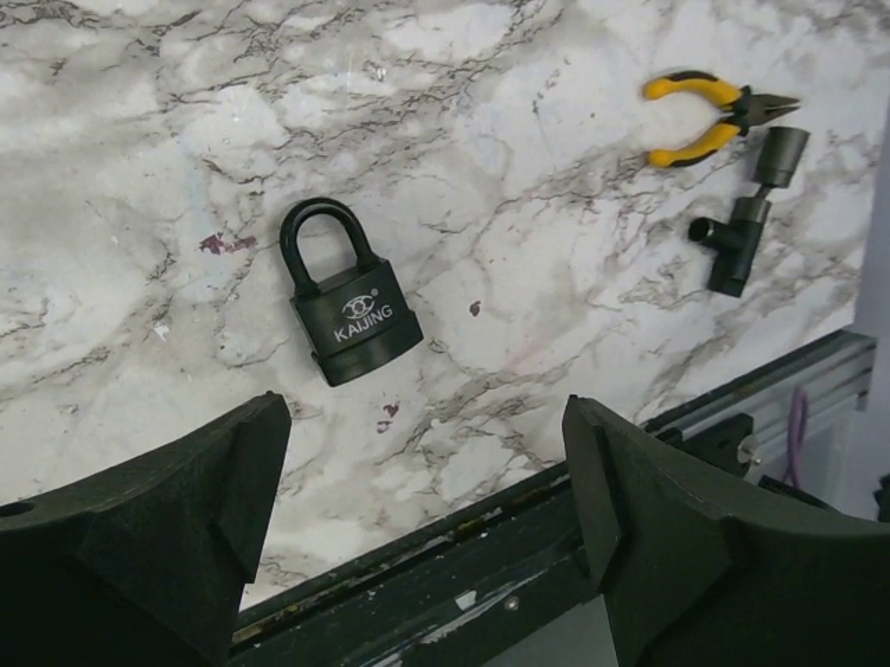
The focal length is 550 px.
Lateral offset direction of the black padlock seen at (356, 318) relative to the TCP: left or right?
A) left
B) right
A

